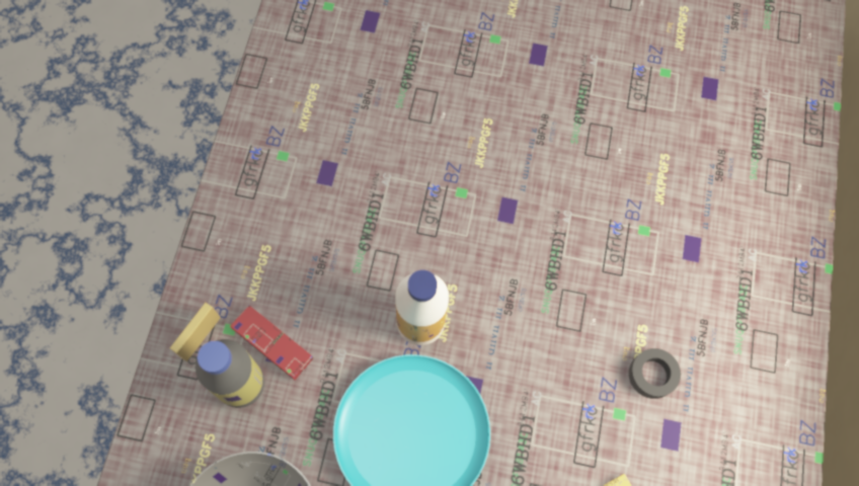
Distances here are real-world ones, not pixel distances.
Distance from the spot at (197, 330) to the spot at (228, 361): 12.7 centimetres
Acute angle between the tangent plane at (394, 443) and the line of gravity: 90 degrees
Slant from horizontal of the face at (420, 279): 0 degrees
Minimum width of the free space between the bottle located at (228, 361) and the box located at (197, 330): 3.7 centimetres
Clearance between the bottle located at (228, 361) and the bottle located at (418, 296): 15.9 centimetres
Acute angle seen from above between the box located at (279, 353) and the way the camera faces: 56 degrees
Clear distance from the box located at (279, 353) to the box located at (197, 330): 1.9 centimetres
